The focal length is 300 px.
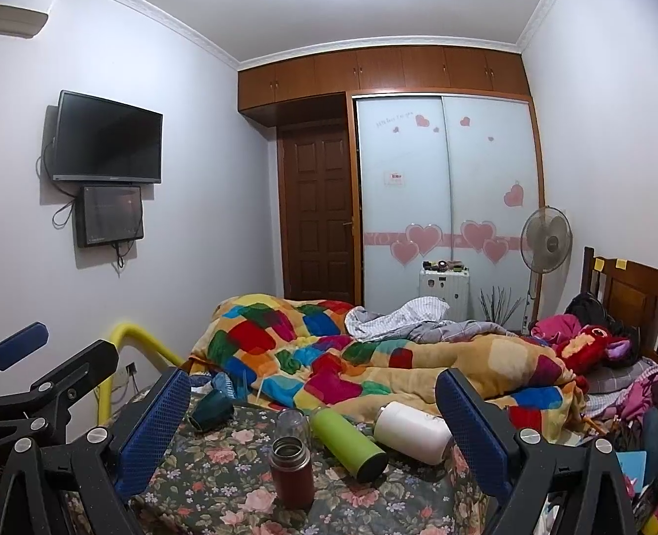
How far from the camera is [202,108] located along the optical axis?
6.425 feet

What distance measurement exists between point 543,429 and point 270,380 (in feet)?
2.654

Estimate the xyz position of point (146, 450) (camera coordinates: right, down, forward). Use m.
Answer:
(-0.064, 0.064, 0.079)

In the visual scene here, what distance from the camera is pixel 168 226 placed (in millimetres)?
1714

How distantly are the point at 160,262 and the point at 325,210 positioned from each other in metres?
1.809

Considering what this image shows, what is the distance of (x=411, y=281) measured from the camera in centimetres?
234.8

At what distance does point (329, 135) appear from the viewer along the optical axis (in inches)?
115.68

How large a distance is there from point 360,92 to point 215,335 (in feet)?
6.981

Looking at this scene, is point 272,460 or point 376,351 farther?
point 376,351

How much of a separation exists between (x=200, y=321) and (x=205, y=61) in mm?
2074

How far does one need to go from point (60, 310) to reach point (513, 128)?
3123mm

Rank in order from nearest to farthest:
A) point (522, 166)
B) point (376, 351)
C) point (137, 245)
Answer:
point (376, 351) → point (137, 245) → point (522, 166)

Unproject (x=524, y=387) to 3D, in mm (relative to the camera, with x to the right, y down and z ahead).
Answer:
(580, 335, 705)

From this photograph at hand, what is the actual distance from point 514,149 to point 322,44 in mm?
1814

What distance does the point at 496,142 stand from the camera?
6.507 feet

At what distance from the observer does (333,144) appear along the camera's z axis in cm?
294.3

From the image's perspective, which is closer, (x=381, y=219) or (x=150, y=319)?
(x=150, y=319)

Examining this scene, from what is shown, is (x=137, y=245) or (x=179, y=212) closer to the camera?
(x=137, y=245)

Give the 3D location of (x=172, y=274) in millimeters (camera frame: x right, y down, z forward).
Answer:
(-989, 31, 1747)

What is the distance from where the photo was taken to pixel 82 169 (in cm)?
99.4

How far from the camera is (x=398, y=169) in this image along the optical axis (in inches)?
88.70

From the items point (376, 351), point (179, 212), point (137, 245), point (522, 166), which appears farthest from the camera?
point (522, 166)

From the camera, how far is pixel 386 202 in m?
2.323
